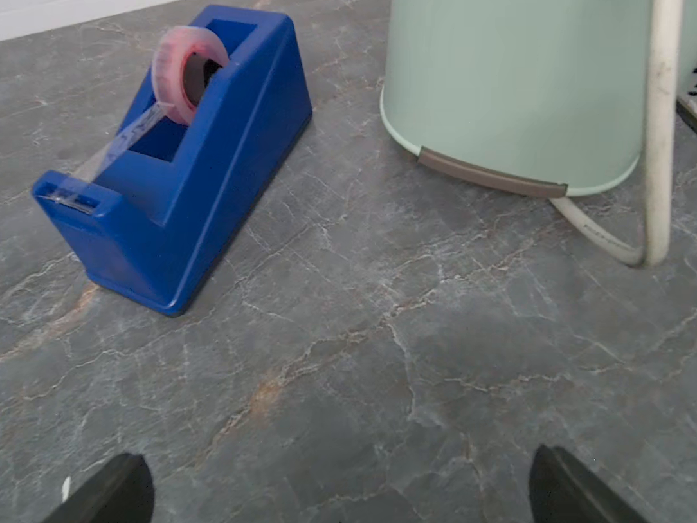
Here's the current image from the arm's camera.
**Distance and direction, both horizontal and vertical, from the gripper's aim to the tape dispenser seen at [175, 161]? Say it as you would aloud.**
left seventy-eight millimetres, up twenty-three millimetres

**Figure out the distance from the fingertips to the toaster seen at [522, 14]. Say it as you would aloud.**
one hundred fifty-one millimetres

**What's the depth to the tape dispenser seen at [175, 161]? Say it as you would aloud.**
two hundred millimetres

